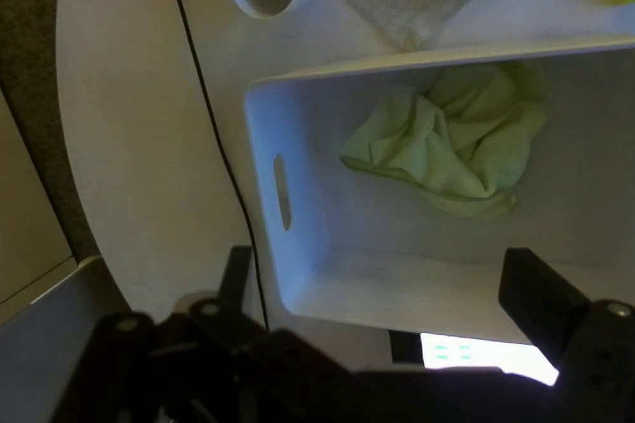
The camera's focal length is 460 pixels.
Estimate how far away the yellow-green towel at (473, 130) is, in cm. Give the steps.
Actual size ≈ 16.8 cm
Endpoints: (381, 97), (529, 150)
Size in pixels = √((529 - 381)² + (150 - 97)²) = 157 px
Depth = focal length × actual size / size in pixels = 460 × 16.8 / 157 = 49.2 cm
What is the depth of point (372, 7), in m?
0.552
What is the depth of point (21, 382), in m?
0.948
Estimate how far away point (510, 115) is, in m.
0.495
